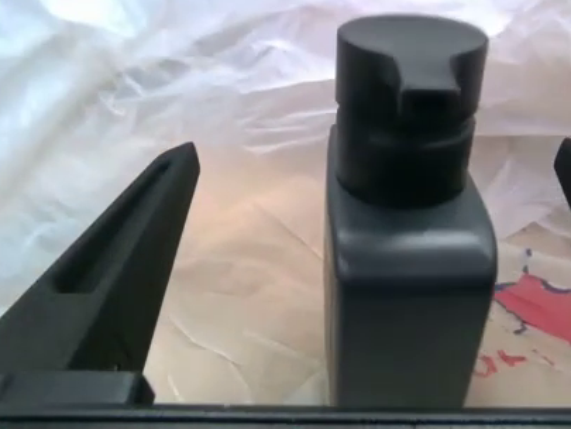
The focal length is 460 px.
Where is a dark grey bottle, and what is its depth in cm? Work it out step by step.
Location: (412, 257)
Endpoints: (326, 211), (487, 211)
Span in pixels = 487 - 326 = 161 px
Physical span: about 3.6 cm
Distance from the camera = focal length * physical span / span in pixels = 460 * 3.6 / 161 = 10.3 cm
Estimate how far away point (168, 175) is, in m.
0.107
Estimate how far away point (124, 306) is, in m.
0.081
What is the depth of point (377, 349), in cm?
10.8
